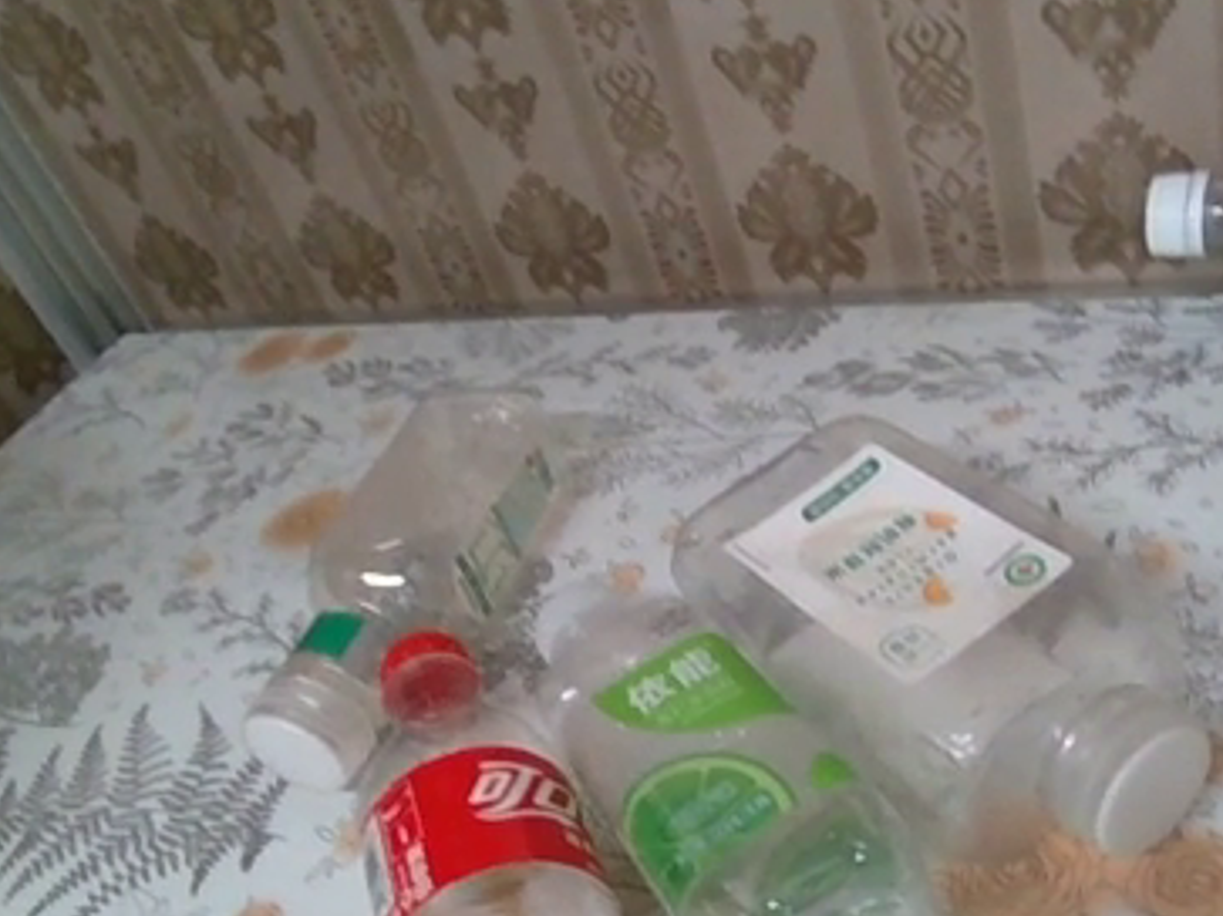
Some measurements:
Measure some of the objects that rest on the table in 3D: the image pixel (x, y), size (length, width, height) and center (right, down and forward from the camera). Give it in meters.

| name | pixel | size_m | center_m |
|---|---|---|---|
| clear plastic bottle | [975, 648] | [0.156, 0.086, 0.054] | [0.093, 0.058, 0.365] |

